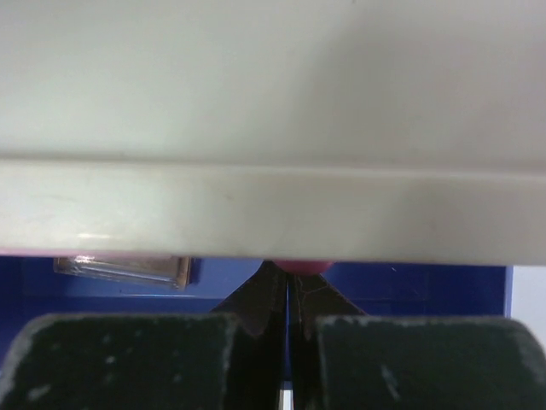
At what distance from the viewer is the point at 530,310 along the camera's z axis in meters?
0.268

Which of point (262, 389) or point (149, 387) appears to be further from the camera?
point (262, 389)

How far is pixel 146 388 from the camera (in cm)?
3.0

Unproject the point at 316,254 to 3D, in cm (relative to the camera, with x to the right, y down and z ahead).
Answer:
(0.9, 1.0, 7.2)

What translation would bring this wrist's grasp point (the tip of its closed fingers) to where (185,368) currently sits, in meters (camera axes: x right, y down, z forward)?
(-0.013, -0.004, -0.118)

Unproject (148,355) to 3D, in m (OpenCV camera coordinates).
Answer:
(-0.011, 0.013, 0.032)

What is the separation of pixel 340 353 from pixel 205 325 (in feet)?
0.041

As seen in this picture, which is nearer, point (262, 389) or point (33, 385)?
point (33, 385)

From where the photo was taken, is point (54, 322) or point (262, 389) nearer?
point (54, 322)

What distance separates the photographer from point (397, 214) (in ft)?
0.233

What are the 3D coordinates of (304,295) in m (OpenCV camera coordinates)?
(0.008, 0.022, 0.089)

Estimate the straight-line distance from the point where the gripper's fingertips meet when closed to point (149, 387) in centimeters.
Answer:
12.0

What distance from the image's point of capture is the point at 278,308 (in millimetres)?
81

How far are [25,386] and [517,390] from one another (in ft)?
0.132

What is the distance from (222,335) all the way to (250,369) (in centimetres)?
1.7

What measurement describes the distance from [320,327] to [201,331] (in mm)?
11

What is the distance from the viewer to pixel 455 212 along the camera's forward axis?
71 mm

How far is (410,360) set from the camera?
3.1cm

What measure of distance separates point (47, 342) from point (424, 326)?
0.034m

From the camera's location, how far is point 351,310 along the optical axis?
7.9 centimetres

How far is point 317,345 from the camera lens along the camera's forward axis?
0.111ft

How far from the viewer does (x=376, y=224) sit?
0.234 feet
